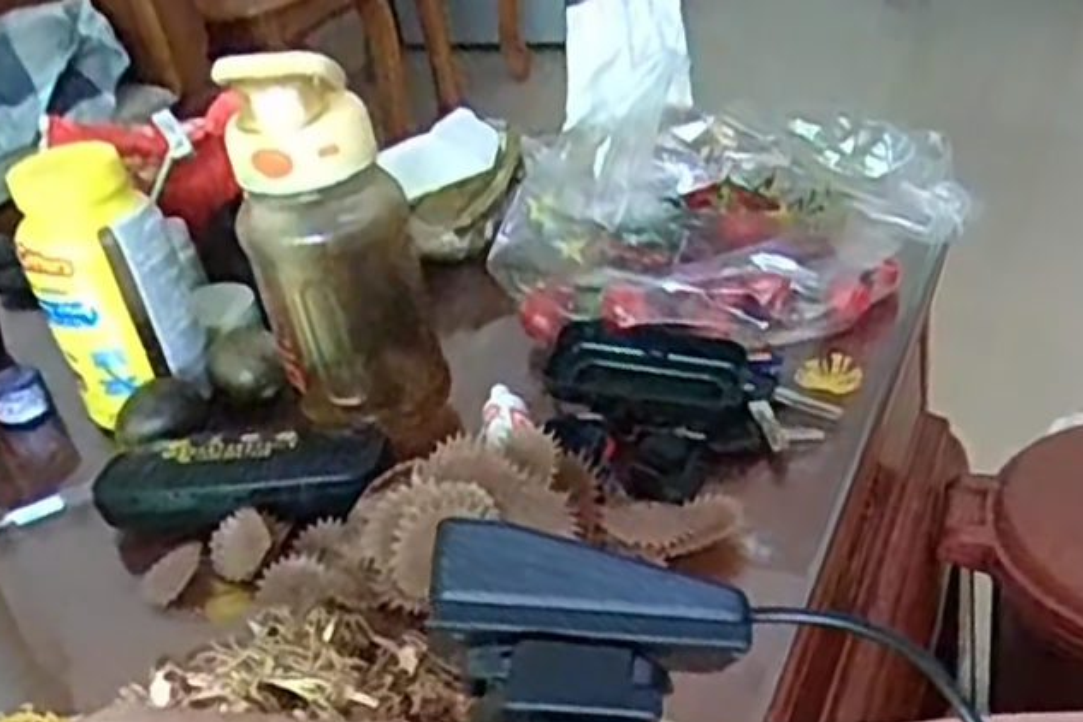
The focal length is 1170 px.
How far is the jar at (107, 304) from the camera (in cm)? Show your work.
Edge pixels: (51, 147), (156, 378)
True size ≈ 14.9 cm
Apparent size = √((156 − 51)² + (378 − 147)²) = 254 px
Distance = focal length × true size ÷ apparent size = 1170 × 14.9 ÷ 254 = 68.6 cm
